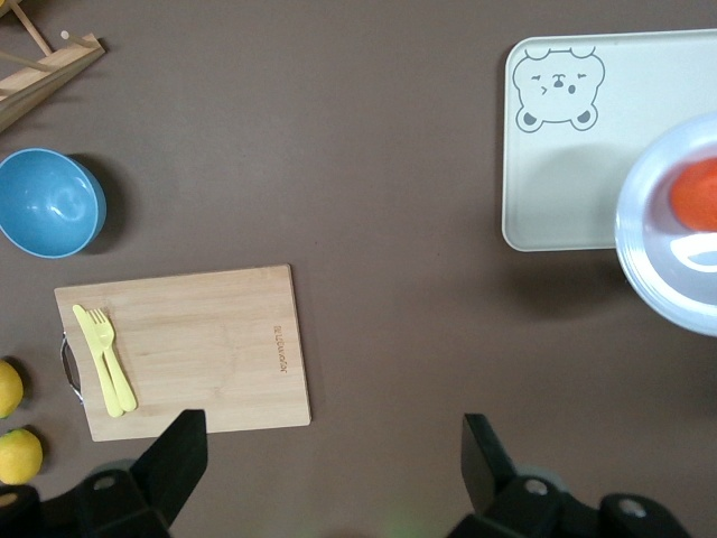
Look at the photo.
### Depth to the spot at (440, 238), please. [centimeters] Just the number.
59.0

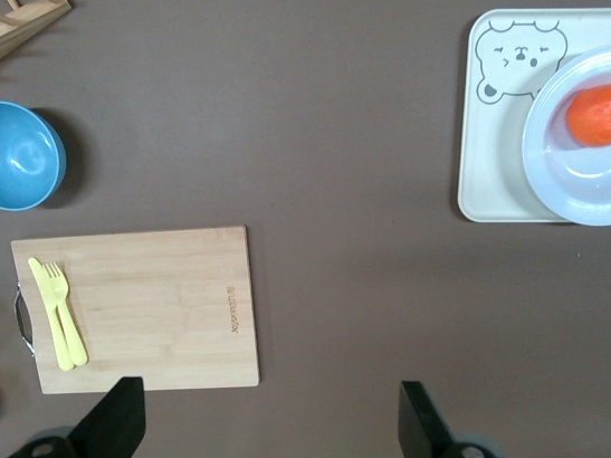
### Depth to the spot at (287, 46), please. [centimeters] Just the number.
55.9

